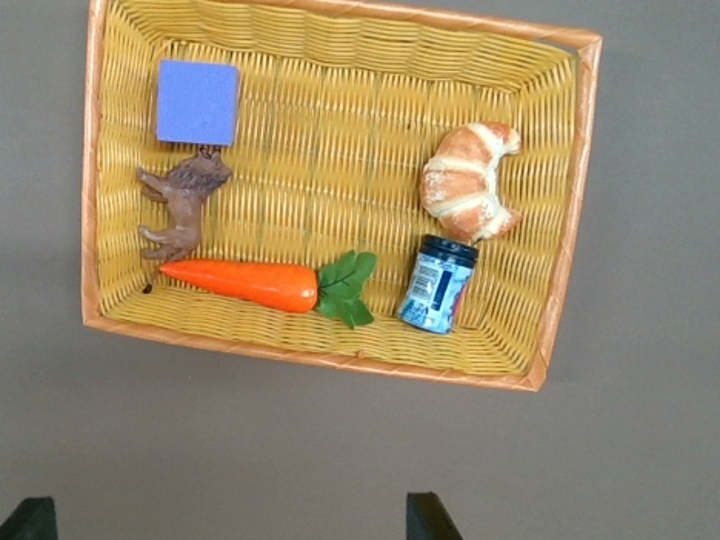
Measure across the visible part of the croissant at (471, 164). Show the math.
Actual size ≈ 9.7 cm
Opposite edges: (471, 123), (471, 242)
Apparent size = 242 - 123 = 119 px
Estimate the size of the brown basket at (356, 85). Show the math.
Actual size ≈ 39.5 cm
Opposite edges: (83, 153), (579, 211)
Apparent size = √((579 - 83)² + (211 - 153)²) = 499 px
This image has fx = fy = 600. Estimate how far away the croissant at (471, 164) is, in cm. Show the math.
Depth = focal length · actual size / apparent size = 600 · 9.7 / 119 = 48.9 cm
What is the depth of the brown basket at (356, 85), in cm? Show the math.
Depth = focal length · actual size / apparent size = 600 · 39.5 / 499 = 47.5 cm
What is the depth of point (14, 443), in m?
0.591
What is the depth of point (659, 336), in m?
0.545
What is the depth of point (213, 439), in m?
0.581
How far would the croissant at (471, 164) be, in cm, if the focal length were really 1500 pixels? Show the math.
Depth = focal length · actual size / apparent size = 1500 · 9.7 / 119 = 122.3 cm
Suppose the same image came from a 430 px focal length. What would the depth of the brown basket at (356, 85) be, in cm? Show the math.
Depth = focal length · actual size / apparent size = 430 · 39.5 / 499 = 34.0 cm
